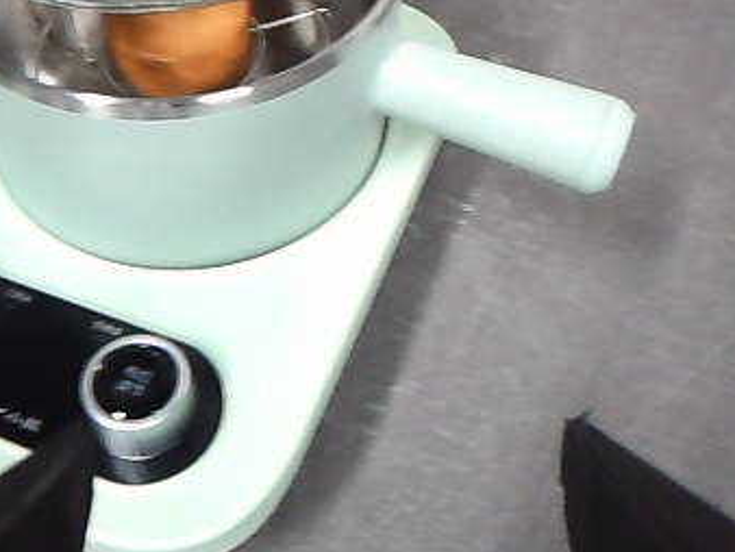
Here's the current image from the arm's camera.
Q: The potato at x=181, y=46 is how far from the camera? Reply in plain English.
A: 12.1 inches from the camera.
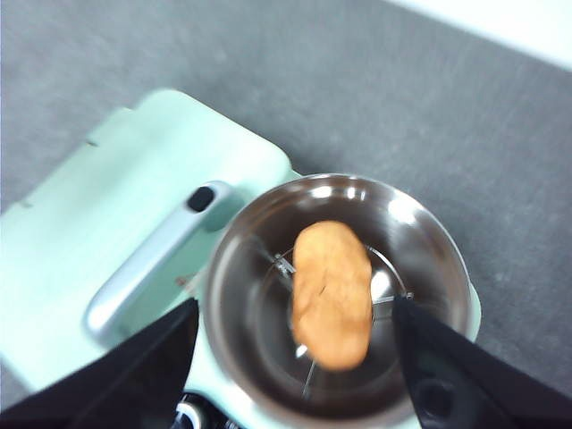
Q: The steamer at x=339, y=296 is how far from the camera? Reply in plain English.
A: 9.1 inches from the camera.
